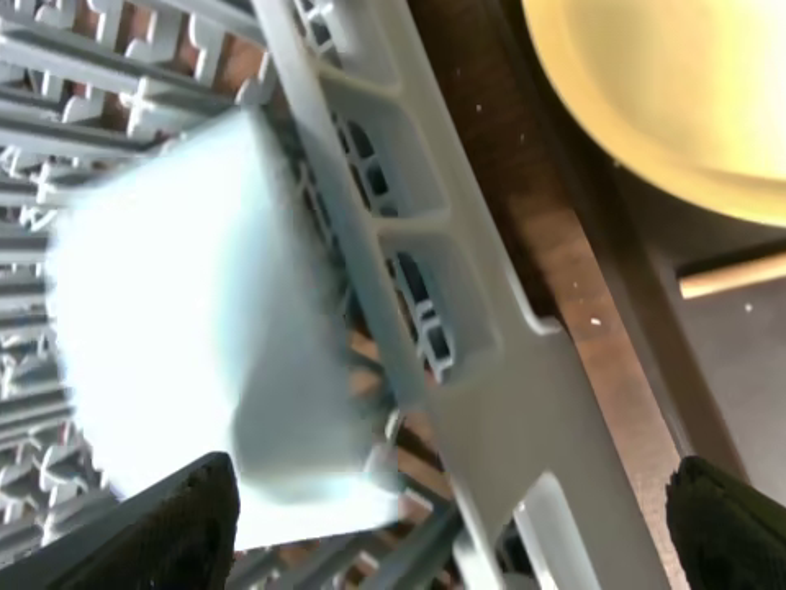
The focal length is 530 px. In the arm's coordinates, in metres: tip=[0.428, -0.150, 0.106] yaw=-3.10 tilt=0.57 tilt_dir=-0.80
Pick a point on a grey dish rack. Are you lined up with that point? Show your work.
Grey dish rack: pixel (506, 402)
Spot straight below the gripper: (484, 451)
Gap right in the picture ≈ -0.002 m
Gap up in the picture ≈ 0.006 m
Picture right, in the arm's axes = (cos(yaw), sin(yaw)) = (cos(-3.10), sin(-3.10)) = (-0.999, -0.042)
Picture up, in the arm's axes = (-sin(yaw), cos(yaw)) = (0.042, -0.999)
Move = gap right × picture right + gap up × picture up = -0.002 × (-0.999, -0.042) + 0.006 × (0.042, -0.999) = (0.002, -0.006) m
Target = tip + move = (0.428, -0.150) + (0.002, -0.006) = (0.430, -0.156) m
Distance to move = √(0.002² + (-0.006)²) = 0.006 m
Lined up (within 0.02 m)? 0.006 < 0.02, so yes
